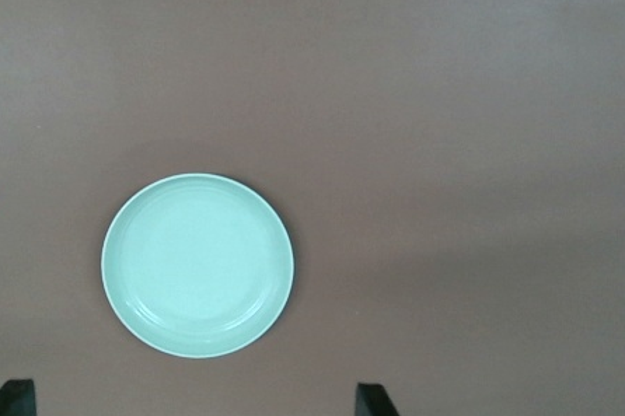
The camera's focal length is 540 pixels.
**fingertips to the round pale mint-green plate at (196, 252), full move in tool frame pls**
2.7 cm left; 4.6 cm down; 41.3 cm forward

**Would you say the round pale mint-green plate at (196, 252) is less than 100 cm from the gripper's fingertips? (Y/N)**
Y

